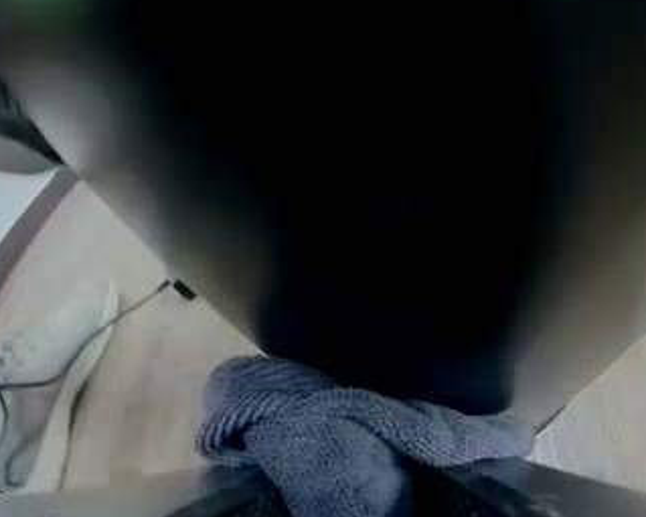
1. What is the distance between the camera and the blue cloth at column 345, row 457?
approx. 2.5 in
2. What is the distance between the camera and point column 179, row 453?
approx. 8.8 in
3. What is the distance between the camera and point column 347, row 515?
approx. 2.3 in
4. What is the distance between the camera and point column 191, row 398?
approx. 10.1 in
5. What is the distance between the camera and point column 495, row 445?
approx. 2.7 in
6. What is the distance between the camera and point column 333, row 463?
approx. 2.4 in
